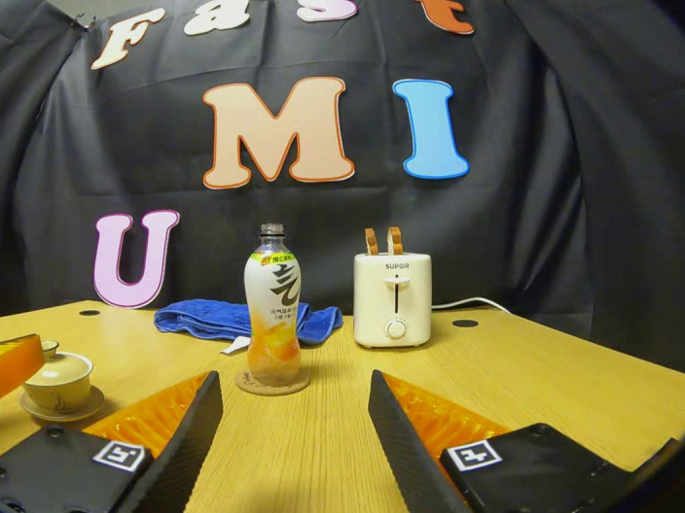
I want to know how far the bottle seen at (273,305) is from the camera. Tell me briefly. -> Roughly 32.8 cm.
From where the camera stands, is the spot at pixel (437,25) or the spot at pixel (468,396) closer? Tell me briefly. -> The spot at pixel (468,396).
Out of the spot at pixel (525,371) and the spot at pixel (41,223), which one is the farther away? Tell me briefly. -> The spot at pixel (41,223) lies farther out.
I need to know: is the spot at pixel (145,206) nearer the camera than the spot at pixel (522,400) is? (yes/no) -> No
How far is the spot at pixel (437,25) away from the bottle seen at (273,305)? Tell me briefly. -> Approximately 97.3 cm.
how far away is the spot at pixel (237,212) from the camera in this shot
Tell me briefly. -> Close to 71.6 cm.
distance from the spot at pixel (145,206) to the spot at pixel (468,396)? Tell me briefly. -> Looks like 85.9 cm.
